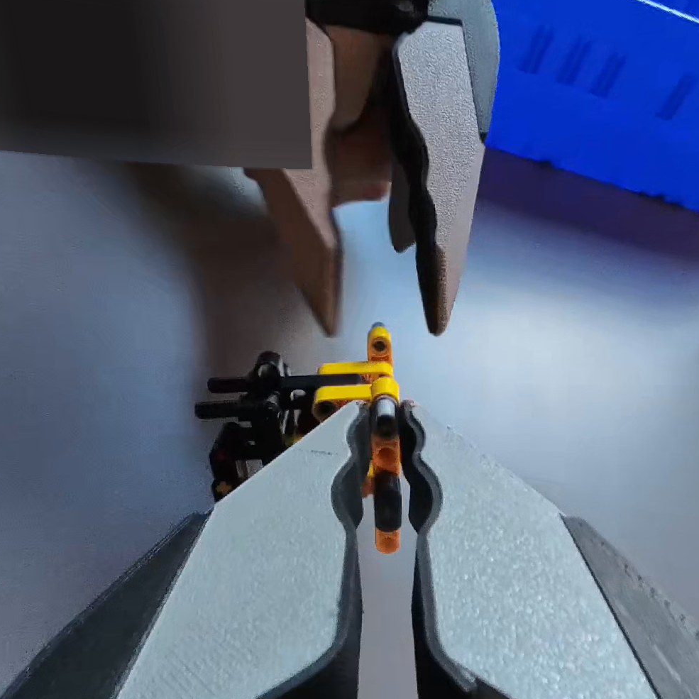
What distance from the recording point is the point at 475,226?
0.354 m

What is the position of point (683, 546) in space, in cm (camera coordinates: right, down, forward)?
(14.8, 8.7, 22.9)

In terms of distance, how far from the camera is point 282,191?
0.185 meters

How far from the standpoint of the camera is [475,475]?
10.2cm

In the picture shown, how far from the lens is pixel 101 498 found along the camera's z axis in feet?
0.635

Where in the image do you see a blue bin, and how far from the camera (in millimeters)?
[666,61], 357 millimeters

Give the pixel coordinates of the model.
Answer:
(382,459)

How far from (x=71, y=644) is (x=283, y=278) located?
0.746ft

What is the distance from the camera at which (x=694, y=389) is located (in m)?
0.301

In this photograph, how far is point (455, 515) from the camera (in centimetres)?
9.1

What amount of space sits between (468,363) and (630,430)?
87mm

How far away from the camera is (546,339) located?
30.1cm

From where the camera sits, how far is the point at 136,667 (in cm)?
6.6

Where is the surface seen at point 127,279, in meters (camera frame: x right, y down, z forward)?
(-0.093, -0.026, 0.264)
